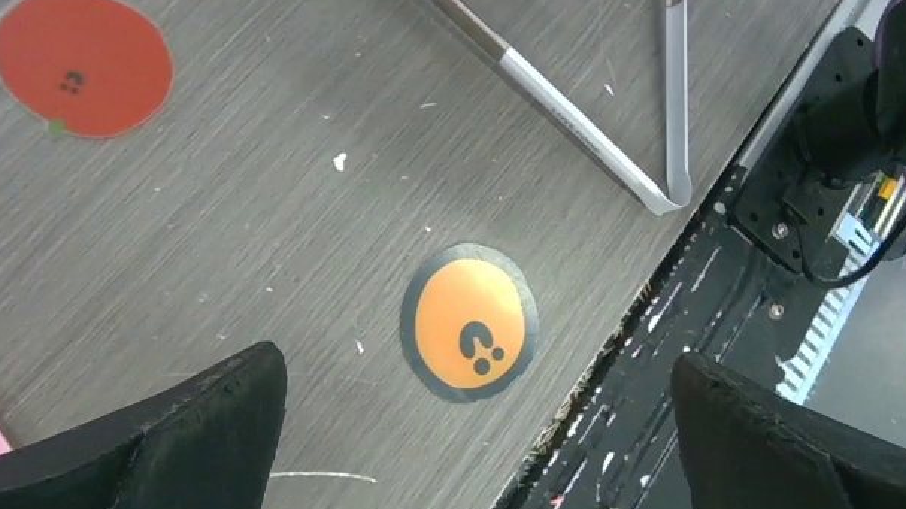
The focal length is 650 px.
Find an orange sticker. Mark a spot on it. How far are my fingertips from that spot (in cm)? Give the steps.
Where the fingertips would meet: at (474, 362), depth ≈ 14.9 cm
Orange sticker: at (82, 60), depth ≈ 33.9 cm
Ahead = object depth - fingertip depth = 33.9 - 14.9 = 19.0 cm
Right of the fingertips ≈ -21.1 cm
Down from the fingertips ≈ -13.7 cm
Distance = √(ahead² + right² + down²) = √(19.0² + (-21.1)² + (-13.7)²) = 31.5 cm
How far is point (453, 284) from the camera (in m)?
0.377
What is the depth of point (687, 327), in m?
0.418
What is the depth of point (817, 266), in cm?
44.8
